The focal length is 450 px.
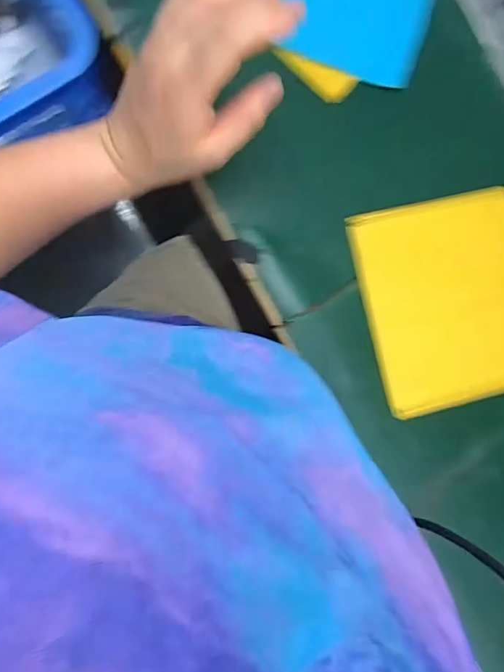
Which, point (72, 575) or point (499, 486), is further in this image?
point (499, 486)

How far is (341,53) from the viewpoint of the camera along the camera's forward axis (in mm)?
383

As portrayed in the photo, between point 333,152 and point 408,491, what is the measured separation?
1.040ft

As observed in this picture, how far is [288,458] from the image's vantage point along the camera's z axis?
205 mm

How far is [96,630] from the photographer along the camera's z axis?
107 mm

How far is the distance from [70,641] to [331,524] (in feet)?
0.425

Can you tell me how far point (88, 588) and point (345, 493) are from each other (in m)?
0.152

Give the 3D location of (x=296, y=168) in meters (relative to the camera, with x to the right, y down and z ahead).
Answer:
(0.042, -0.163, 0.428)

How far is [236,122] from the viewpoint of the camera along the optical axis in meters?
0.267

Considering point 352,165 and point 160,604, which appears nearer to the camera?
point 160,604

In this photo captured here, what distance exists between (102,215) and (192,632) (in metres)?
0.923

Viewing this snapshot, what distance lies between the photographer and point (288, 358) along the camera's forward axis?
10.50 inches

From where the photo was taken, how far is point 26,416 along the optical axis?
13.3 centimetres

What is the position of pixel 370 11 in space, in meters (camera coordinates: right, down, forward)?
(0.105, -0.289, 0.383)

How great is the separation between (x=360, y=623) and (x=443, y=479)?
274mm

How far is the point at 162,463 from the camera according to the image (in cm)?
14.5

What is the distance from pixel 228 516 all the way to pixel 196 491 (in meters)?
0.014

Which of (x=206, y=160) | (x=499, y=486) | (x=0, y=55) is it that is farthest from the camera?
(x=0, y=55)

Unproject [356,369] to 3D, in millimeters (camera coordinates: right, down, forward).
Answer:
(94, 28, 427)

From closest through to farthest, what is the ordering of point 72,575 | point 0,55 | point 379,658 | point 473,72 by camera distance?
point 72,575 < point 379,658 < point 473,72 < point 0,55

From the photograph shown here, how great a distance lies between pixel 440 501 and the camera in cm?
42.8

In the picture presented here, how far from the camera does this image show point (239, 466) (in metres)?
0.175
